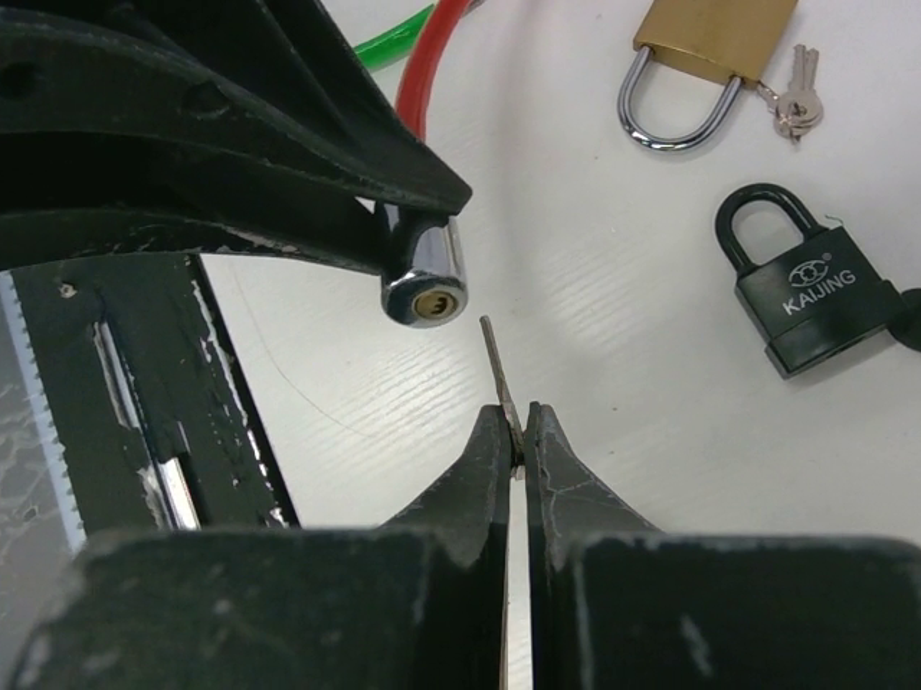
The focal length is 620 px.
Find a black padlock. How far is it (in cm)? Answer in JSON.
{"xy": [816, 298], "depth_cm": 26.3}
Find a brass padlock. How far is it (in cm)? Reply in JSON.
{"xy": [711, 36], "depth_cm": 30.7}
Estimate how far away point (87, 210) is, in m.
0.132
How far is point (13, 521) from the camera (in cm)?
35.9
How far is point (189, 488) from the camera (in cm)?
34.1
